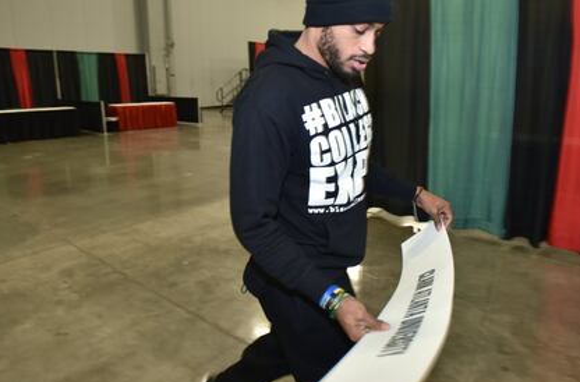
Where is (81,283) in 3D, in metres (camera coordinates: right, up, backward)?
(-1.23, -0.55, -2.67)

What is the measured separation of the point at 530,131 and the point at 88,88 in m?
10.1

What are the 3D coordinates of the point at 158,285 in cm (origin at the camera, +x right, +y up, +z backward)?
(-78, -56, -262)

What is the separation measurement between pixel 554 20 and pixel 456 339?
2155 mm

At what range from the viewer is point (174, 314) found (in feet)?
7.55

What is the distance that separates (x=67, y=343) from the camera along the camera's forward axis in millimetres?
2101

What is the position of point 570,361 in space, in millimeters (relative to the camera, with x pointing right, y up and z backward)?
(1232, -748, -1704)

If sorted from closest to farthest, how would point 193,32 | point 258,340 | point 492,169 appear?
1. point 258,340
2. point 492,169
3. point 193,32

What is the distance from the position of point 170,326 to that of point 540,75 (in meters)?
2.78

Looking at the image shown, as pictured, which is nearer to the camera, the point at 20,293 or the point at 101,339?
the point at 101,339

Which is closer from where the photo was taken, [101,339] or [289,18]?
[101,339]

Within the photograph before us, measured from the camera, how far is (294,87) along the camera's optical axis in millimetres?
929

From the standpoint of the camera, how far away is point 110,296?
2514 millimetres

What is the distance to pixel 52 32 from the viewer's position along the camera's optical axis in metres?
9.88

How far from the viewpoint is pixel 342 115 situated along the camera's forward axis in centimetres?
102

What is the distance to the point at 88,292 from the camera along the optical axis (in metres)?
2.57

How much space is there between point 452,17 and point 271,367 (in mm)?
2770

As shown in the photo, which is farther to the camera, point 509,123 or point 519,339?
point 509,123

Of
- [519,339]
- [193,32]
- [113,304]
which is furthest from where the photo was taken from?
[193,32]

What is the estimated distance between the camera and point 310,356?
103cm

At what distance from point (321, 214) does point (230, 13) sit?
13463 mm

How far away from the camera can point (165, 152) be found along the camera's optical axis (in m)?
6.74

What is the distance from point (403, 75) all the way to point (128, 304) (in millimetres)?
2553
